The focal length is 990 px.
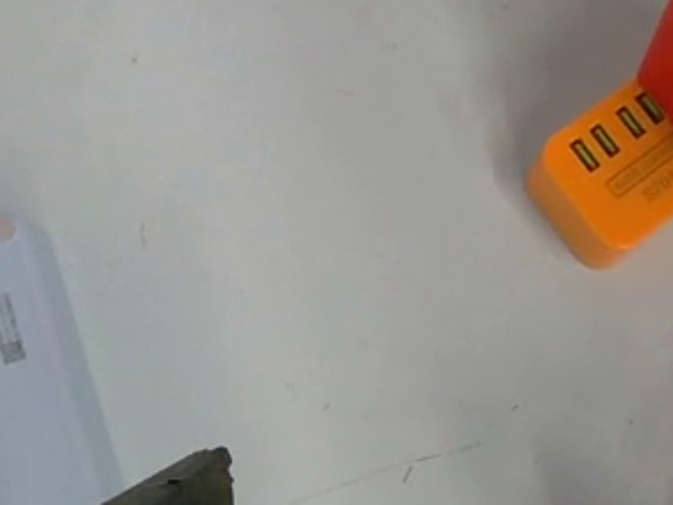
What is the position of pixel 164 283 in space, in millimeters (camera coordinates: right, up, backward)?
(-59, -12, -372)

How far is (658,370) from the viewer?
0.357m

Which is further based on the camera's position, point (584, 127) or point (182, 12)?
point (182, 12)

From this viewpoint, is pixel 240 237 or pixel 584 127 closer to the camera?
pixel 584 127

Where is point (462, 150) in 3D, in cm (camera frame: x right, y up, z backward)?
(4.9, 3.9, -38.1)

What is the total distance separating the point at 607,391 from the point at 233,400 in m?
0.136

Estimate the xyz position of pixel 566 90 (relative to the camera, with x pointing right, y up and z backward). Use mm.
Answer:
(91, 64, -385)

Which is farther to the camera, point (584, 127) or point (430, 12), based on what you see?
point (430, 12)

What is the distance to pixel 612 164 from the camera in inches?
13.58

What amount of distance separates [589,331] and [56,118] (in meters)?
0.209

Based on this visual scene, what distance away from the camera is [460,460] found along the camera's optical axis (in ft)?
1.154

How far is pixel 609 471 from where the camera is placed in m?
0.348

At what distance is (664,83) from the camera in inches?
13.25

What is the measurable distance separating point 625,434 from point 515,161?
0.369 feet

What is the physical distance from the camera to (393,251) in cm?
37.2

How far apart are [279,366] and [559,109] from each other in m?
0.146

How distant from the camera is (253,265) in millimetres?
372

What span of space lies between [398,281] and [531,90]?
0.092m

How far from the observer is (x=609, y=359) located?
1.177 feet

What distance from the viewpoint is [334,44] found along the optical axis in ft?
1.287
